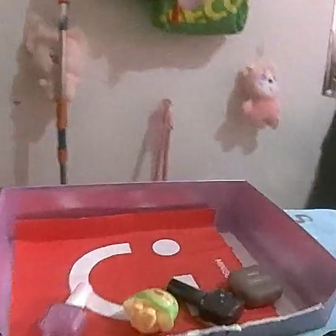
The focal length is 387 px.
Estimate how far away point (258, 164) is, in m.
1.576
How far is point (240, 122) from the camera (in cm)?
146.6
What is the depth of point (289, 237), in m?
0.411
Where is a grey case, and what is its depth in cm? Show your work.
Pixel: (254, 286)
Edges: (234, 270), (274, 302)
Span in the image = √((274 - 234)² + (302 - 270)²) = 51 px
Physical span ≈ 5.3 cm
Depth = focal length · physical span / span in the image = 387 · 5.3 / 51 = 40.2 cm
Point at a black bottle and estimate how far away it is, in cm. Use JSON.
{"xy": [205, 299], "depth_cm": 35.0}
